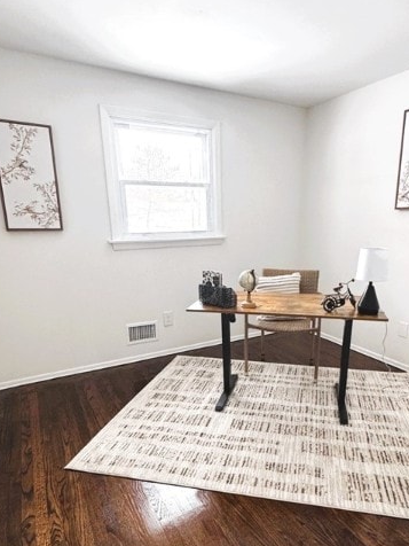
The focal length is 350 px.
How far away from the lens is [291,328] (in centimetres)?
274

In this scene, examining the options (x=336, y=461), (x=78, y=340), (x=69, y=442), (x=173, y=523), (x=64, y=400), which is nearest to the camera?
(x=173, y=523)

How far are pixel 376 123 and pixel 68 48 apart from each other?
247 centimetres

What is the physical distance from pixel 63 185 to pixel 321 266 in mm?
2597

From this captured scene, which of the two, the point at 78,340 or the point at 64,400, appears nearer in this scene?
the point at 64,400

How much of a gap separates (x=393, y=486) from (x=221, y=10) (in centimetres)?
268

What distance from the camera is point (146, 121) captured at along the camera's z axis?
322cm

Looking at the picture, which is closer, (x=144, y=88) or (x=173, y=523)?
(x=173, y=523)

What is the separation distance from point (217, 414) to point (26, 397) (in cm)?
149

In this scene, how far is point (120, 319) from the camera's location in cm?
324

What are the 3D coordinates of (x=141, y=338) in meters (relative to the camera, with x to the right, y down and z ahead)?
(-0.58, 0.66, 3.33)

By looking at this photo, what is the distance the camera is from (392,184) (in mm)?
2945

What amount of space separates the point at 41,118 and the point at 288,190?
94.2 inches

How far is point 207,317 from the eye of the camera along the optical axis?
3601 millimetres

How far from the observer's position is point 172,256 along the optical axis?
3.40 meters

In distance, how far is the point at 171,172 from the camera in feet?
11.1

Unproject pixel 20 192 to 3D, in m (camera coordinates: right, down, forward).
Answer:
(-1.33, -0.56, 2.80)

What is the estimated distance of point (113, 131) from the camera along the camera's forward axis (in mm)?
3122

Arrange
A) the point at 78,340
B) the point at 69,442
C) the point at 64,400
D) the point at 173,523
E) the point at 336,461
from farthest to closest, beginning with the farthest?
the point at 78,340 → the point at 64,400 → the point at 69,442 → the point at 336,461 → the point at 173,523

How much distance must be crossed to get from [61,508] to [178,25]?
2720 mm

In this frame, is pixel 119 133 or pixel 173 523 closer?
pixel 173 523

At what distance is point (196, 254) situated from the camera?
3.50m

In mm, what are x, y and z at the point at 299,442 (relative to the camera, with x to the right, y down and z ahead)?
(570, 1013, 1898)
